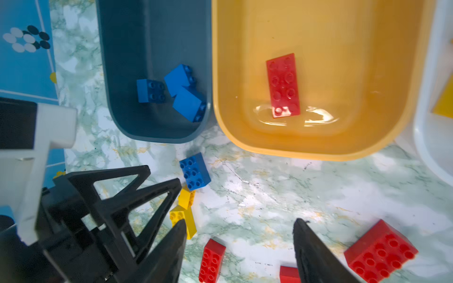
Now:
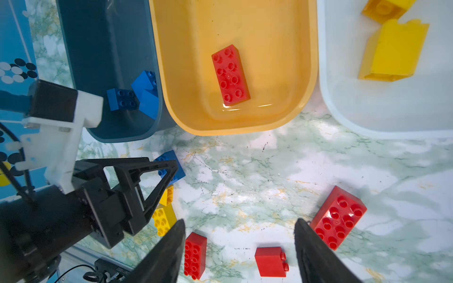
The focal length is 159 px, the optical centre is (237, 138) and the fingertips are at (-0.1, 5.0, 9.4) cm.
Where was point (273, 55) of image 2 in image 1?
[335, 72]
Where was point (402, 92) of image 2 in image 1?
out of view
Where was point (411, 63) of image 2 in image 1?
out of view
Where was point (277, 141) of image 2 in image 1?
[323, 163]
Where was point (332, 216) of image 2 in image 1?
[377, 252]
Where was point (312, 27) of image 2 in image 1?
[418, 59]
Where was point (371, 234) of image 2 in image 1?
[411, 274]
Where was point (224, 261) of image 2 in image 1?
[242, 272]
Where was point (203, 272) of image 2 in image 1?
[218, 280]
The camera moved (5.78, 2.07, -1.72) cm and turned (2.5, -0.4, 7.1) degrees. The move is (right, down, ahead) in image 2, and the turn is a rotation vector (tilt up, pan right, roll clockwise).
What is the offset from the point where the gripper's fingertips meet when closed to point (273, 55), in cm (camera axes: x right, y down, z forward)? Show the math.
Same point in image 1: (335, 72)
Lens distortion: small
With the camera's turn undone = (335, 72) rotated by (-2.5, 0.4, -7.1) degrees = (326, 68)
Shift in x = 326 - 273 = 53 px
Pixels from centre = 326 - 237 = 89 px
Depth = (focal length * move right - pixels from centre * move ahead) / shift = (159 * 5.78 - 89 * (-1.72)) / 53 = (919.02 - (-153.08)) / 53 = 1072.1 / 53 = 20.2 cm
Right of the camera ~ 4.5 cm
Down from the camera ~ -9.8 cm
From the fingertips = (right, down, depth) - fingertips = (4.5, -9.8, 20.2) - (-0.1, 5.0, 9.4) = (4.6, -14.8, 10.8) cm
If I closed now, would that point be between the fingertips? no
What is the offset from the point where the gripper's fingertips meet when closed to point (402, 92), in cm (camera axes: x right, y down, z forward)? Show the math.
Same point in image 1: out of view, so can't triangulate
Depth by eye ~ 16.4 cm
Right of the camera ~ 17.1 cm
Down from the camera ~ -4.5 cm
From the fingertips = (right, down, depth) - fingertips = (17.1, -4.5, 16.4) - (-0.1, 5.0, 9.4) = (17.2, -9.5, 7.0) cm
If I closed now, would that point be between the fingertips? no
